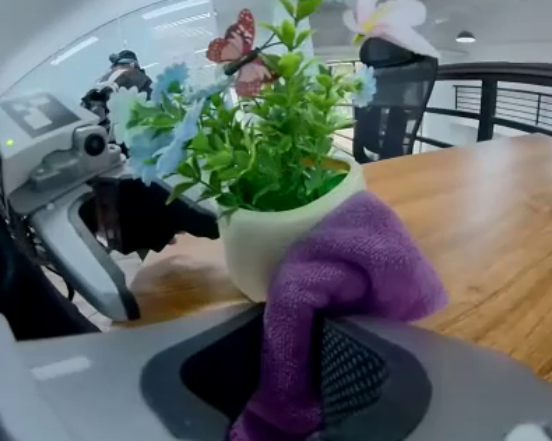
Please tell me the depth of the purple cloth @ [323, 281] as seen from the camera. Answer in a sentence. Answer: Looking through the camera, the purple cloth @ [323, 281] is about 9.3 cm away.
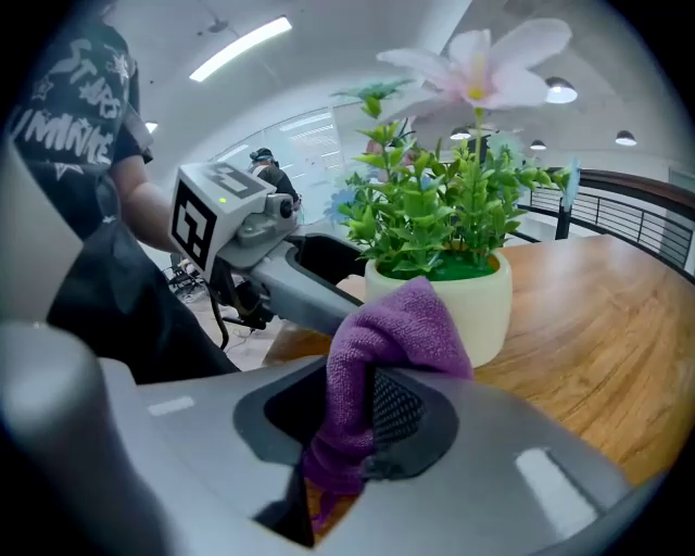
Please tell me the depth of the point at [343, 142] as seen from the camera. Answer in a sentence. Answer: Looking through the camera, the point at [343, 142] is about 223.6 cm away.
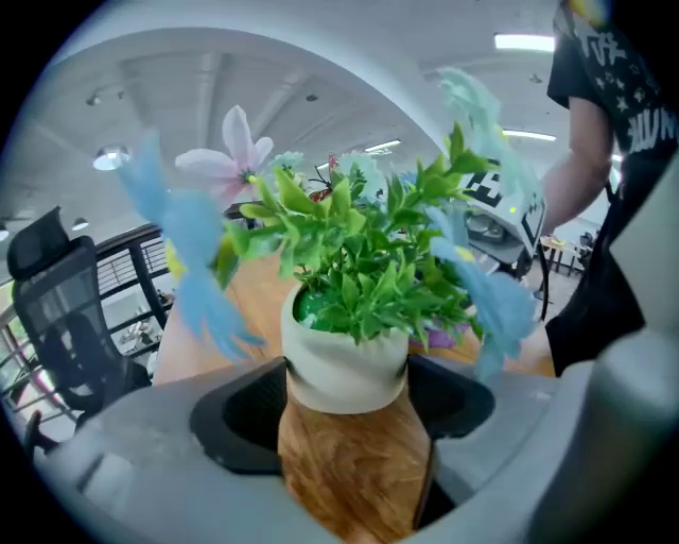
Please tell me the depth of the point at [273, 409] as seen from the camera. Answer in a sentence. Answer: Looking through the camera, the point at [273, 409] is about 7.9 cm away.
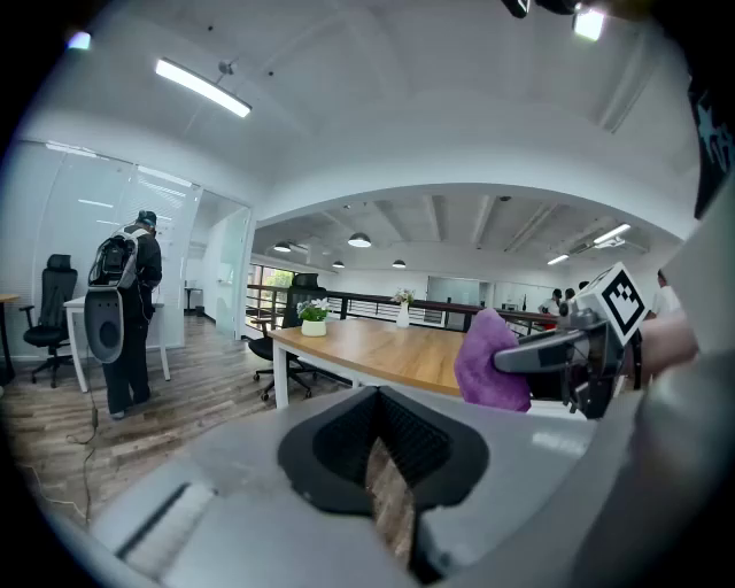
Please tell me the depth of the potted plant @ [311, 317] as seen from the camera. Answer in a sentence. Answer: Looking through the camera, the potted plant @ [311, 317] is about 85.3 cm away.
